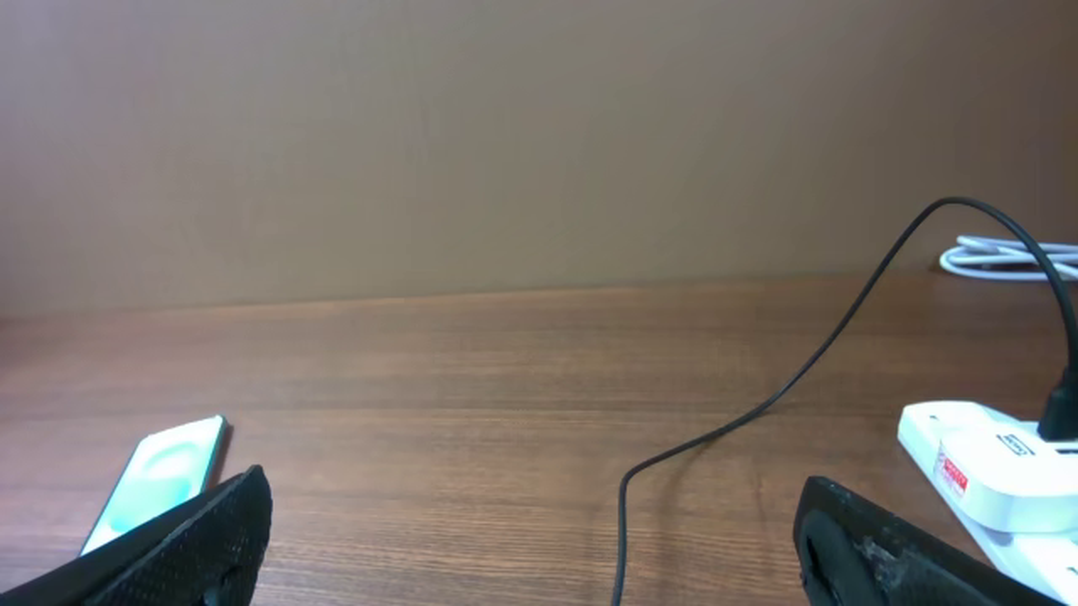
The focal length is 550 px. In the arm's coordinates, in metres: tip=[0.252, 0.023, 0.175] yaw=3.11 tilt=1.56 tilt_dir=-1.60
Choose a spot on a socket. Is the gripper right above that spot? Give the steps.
Socket: at (994, 463)
Where the gripper would land: below the image
Offset right in the image: about 0.220 m
Offset up in the image: about 0.150 m
Image right, in the arm's axes = (cos(yaw), sin(yaw)) = (cos(3.11), sin(3.11)) = (-1.000, 0.032)
Image up, in the arm's axes = (-sin(yaw), cos(yaw)) = (-0.032, -1.000)
Move = offset right * image right + offset up * image up = 0.220 * (-1.000, 0.032) + 0.150 * (-0.032, -1.000) = (-0.225, -0.143) m
Goal = tip + move = (0.252, 0.023) + (-0.225, -0.143) = (0.027, -0.120) m
Length of the move = sqrt((-0.225)^2 + (-0.143)^2) = 0.267 m
Lined up (within 0.02 m)? 0.267 >= 0.02, so no
